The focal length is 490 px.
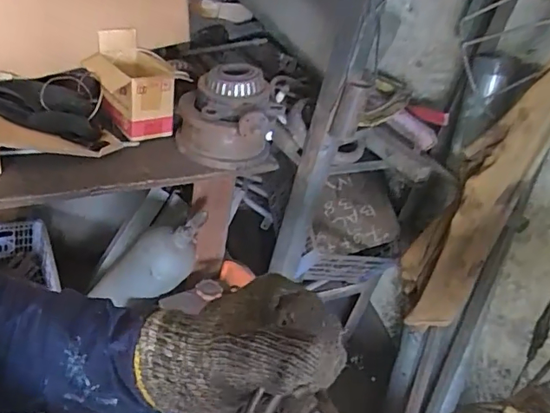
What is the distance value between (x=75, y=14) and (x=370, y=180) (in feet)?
3.218

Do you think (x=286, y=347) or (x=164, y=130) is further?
(x=164, y=130)

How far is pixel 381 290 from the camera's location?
5.316 feet

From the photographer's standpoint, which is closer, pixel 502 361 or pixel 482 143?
pixel 482 143

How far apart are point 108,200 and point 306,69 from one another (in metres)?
0.834

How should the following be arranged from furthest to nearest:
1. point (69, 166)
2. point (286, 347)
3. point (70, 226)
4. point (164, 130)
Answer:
point (70, 226) → point (164, 130) → point (69, 166) → point (286, 347)

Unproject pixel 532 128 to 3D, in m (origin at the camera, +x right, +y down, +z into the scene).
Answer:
(0.452, -0.136, 0.996)

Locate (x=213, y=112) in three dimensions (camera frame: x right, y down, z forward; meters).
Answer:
(-0.139, -0.204, 1.083)

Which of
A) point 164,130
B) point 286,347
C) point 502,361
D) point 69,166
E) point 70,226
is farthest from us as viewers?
point 70,226

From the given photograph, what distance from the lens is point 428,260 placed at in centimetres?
121.9

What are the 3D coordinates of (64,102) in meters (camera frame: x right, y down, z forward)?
(-0.502, -0.248, 1.121)

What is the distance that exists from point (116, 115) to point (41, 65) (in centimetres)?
48.5

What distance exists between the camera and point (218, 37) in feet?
5.494

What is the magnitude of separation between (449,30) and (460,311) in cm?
67.4

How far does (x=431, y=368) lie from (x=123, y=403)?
113.9 centimetres

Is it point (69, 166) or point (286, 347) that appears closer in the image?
point (286, 347)

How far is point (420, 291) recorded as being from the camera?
1252mm

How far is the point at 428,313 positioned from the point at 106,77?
928 mm

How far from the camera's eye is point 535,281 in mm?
1241

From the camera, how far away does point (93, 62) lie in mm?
1107

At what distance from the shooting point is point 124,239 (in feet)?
4.889

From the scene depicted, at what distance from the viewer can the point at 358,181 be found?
1489 millimetres

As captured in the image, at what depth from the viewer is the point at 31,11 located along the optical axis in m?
1.306
